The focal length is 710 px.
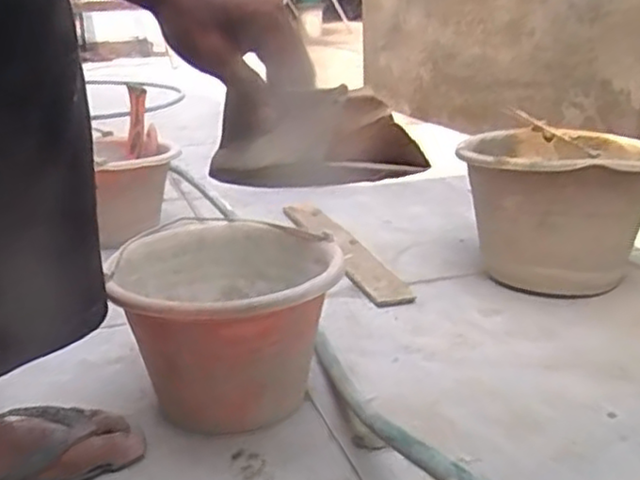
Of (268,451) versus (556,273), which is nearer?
(268,451)

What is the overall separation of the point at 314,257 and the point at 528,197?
376 mm

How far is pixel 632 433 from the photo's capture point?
68.9 centimetres

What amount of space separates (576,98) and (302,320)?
116.3 centimetres

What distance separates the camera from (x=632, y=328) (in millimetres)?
945

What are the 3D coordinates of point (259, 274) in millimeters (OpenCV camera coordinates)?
(-72, 41, 833)

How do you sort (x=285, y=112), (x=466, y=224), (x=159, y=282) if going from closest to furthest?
(x=285, y=112) → (x=159, y=282) → (x=466, y=224)

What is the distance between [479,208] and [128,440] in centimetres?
60.9

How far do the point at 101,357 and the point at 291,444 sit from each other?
293 millimetres

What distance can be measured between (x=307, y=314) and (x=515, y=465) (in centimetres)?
23.7

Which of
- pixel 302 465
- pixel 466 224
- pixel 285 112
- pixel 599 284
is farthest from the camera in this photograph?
pixel 466 224

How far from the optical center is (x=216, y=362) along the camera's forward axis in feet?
2.255

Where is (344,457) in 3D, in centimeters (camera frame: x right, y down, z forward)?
(2.3, 20.3, 66.2)

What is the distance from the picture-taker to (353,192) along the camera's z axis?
1.552 m

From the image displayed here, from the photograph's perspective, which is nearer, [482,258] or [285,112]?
[285,112]

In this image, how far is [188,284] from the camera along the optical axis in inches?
31.28

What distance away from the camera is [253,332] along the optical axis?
26.62 inches

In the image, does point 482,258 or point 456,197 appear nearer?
point 482,258

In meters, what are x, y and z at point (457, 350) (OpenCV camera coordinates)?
(0.166, 0.134, 0.865)

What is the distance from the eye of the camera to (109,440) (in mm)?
648

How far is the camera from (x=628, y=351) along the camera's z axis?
876 millimetres

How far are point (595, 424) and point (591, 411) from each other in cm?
1.9

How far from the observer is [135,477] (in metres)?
0.640
